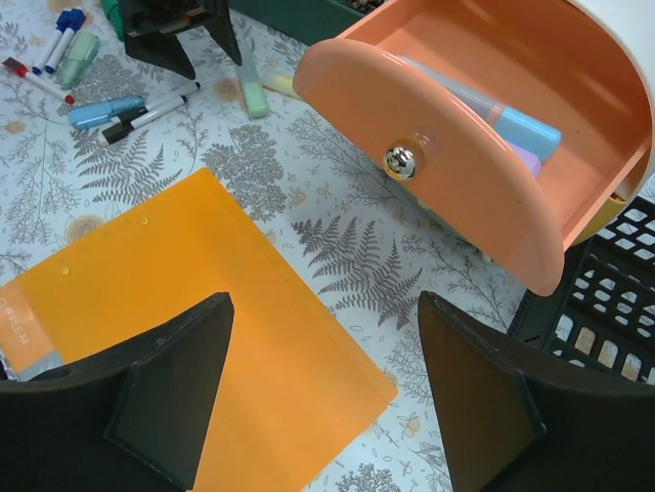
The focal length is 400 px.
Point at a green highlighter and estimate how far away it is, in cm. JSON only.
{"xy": [83, 51], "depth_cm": 50.0}
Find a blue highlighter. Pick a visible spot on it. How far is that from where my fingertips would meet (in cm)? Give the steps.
Where the fingertips would meet: pixel (324, 302), depth ≈ 14.9 cm
Blue highlighter: pixel (519, 128), depth ≈ 24.7 cm
Forward = object depth - fingertip depth = 24.7 - 14.9 = 9.8 cm
Right of the fingertips ≈ 12.0 cm
Down from the fingertips ≈ -9.4 cm
Distance = sqrt(forward^2 + right^2 + down^2) = sqrt(9.8^2 + 12.0^2 + (-9.4)^2) = 18.1 cm
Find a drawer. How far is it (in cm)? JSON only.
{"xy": [539, 56], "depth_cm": 28.7}
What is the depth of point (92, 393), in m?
0.062
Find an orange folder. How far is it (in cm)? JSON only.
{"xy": [301, 390], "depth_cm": 36.4}
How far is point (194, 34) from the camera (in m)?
0.536
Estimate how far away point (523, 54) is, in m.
0.290
